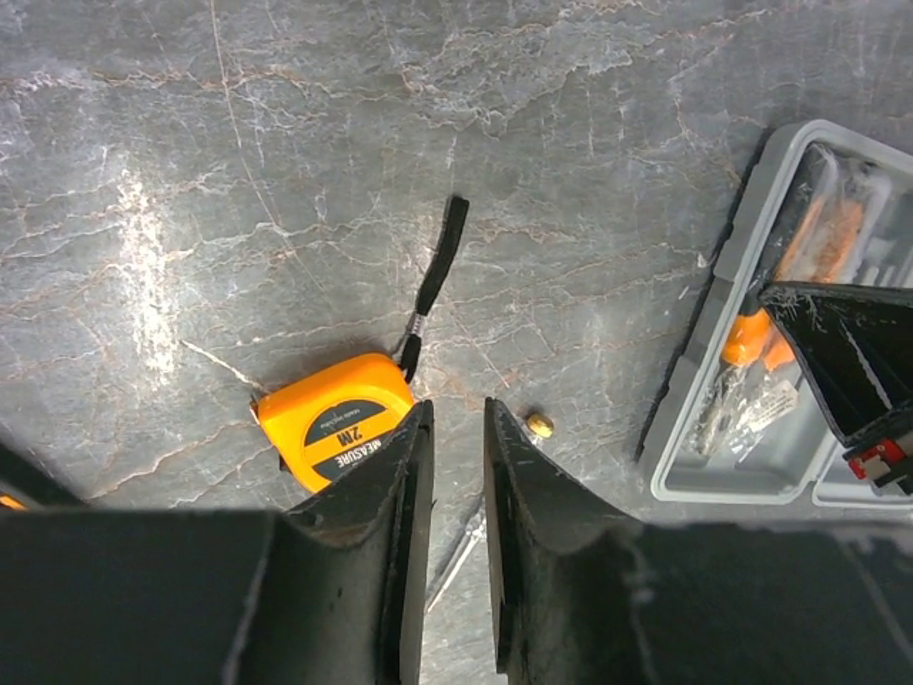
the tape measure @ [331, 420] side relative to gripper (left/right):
left
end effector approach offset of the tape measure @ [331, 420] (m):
0.042
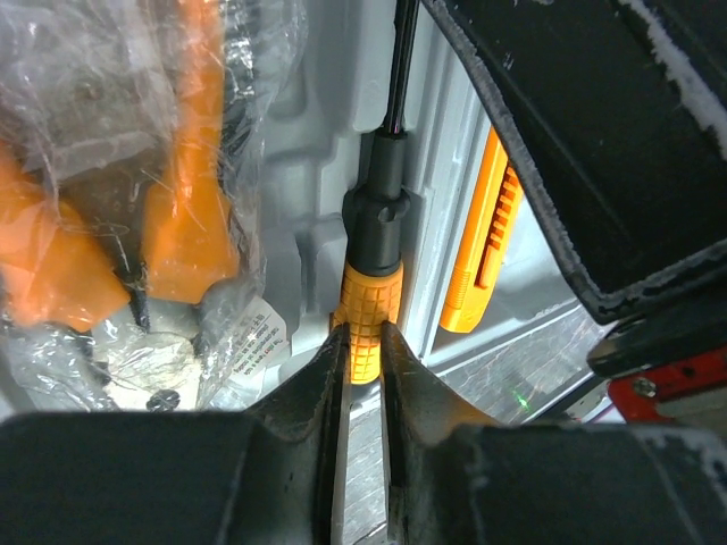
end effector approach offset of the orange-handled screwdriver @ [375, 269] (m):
0.007
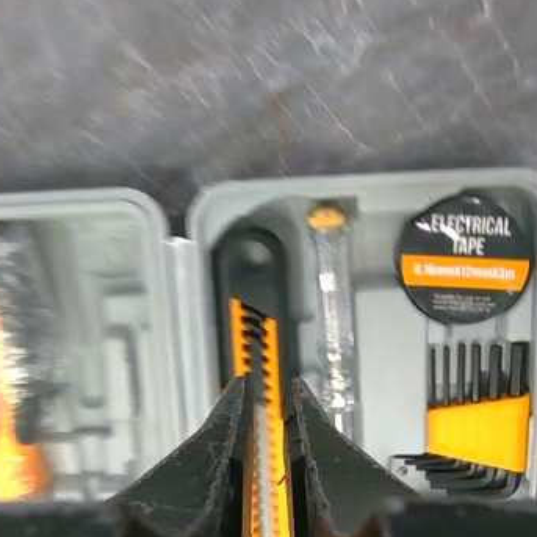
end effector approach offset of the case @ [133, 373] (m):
0.049
